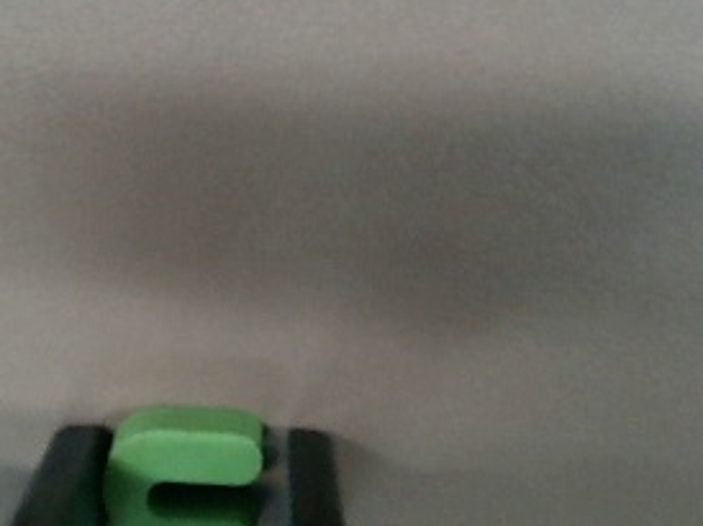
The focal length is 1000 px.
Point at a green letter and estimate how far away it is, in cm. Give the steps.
Position in the image: (183, 483)
Endpoints: (106, 480), (262, 491)
Size in the image = √((262 − 106)² + (491 − 480)²) = 156 px
True size ≈ 2.5 cm
Depth = focal length × true size ÷ size in the image = 1000 × 2.5 ÷ 156 = 16.0 cm
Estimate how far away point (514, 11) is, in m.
0.143
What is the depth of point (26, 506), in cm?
13.4
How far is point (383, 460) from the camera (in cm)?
15.8
